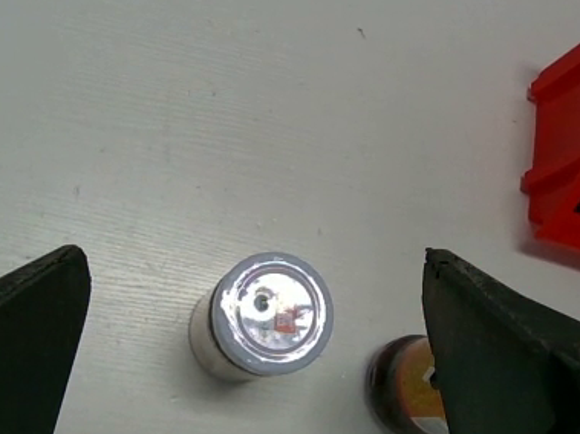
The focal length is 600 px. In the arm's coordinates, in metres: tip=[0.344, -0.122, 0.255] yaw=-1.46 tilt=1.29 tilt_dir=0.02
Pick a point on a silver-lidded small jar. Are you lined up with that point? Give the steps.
Silver-lidded small jar: pixel (263, 324)
Where the gripper would land if it went straight down: (143, 366)
Error right in the image ≈ 0.047 m
Error up in the image ≈ 0.012 m
Image right, in the arm's axes = (cos(yaw), sin(yaw)) = (cos(-1.46), sin(-1.46)) = (0.111, -0.994)
Image up, in the arm's axes = (-sin(yaw), cos(yaw)) = (0.994, 0.111)
Move = error right · image right + error up · image up = 0.047 · (0.111, -0.994) + 0.012 · (0.994, 0.111) = (0.017, -0.045) m
Target = tip + move = (0.344, -0.122) + (0.017, -0.045) = (0.361, -0.167) m
Length of the move = √(0.017² + (-0.045)²) = 0.048 m
Lined up (within 0.02 m)? 0.048 ≥ 0.02, so no
